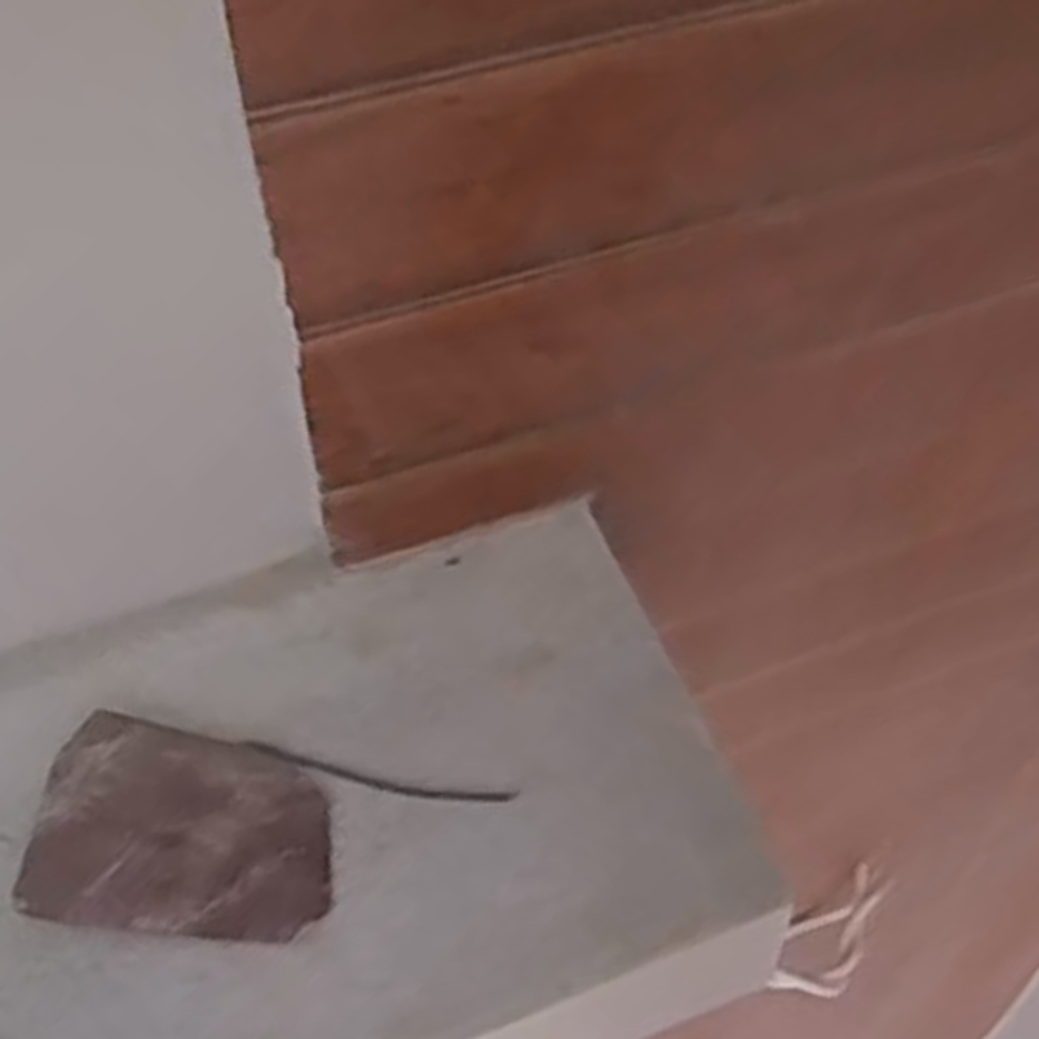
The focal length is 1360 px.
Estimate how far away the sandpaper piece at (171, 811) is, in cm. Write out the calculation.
Opposite edges: (12, 887), (333, 887)
True span ≈ 11.1 cm
Apparent span = 333 - 12 = 321 px
Depth = focal length × true span / apparent span = 1360 × 11.1 / 321 = 47.0 cm
